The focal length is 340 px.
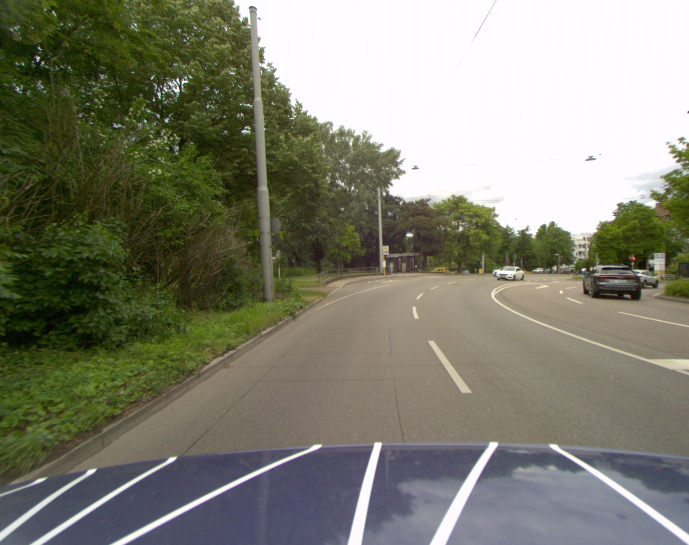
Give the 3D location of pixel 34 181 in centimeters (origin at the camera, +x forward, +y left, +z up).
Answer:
(563, 456, 135)

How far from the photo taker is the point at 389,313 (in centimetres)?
1225

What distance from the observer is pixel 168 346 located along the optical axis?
5.98m

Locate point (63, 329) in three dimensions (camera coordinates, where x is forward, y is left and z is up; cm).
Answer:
(517, 381, -79)

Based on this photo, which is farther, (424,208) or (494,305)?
(424,208)

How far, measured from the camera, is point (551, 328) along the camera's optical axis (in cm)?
881

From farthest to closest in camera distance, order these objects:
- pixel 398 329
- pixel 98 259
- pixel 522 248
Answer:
pixel 522 248
pixel 398 329
pixel 98 259

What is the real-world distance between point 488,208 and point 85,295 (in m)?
50.9

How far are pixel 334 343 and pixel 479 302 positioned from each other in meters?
10.1

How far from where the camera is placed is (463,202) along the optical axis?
50470 millimetres

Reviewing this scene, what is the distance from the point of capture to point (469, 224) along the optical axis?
162 ft

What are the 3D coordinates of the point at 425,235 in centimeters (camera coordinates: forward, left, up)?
(4512, -1117, 494)

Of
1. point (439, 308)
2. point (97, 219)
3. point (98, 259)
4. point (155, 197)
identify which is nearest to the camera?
point (98, 259)

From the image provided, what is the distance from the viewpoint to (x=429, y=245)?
46468 millimetres

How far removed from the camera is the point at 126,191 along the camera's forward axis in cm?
674

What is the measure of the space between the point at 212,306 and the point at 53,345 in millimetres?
4882

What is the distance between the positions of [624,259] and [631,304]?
187ft

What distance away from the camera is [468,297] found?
1740cm

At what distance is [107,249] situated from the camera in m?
4.97

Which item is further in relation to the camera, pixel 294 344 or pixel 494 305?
pixel 494 305

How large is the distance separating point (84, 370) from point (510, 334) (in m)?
8.20

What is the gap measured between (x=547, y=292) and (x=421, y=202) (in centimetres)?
3063

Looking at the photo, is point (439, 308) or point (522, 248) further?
point (522, 248)
